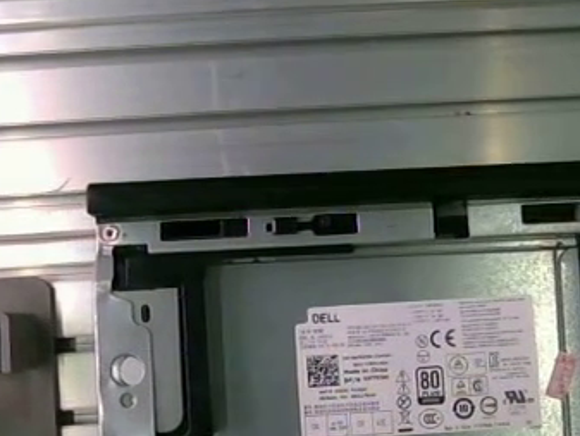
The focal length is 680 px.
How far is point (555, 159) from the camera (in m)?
0.383
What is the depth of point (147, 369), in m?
0.204
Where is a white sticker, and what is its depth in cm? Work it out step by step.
Position in the image: (396, 369)
Edges: (298, 375), (536, 361)
Size in pixels = sqrt((536 - 298)^2 + (375 - 361)^2) = 238 px
Physical size: about 7.7 cm
Depth = focal length * physical size / size in pixels = 680 * 7.7 / 238 = 22.0 cm
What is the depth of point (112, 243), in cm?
20.9
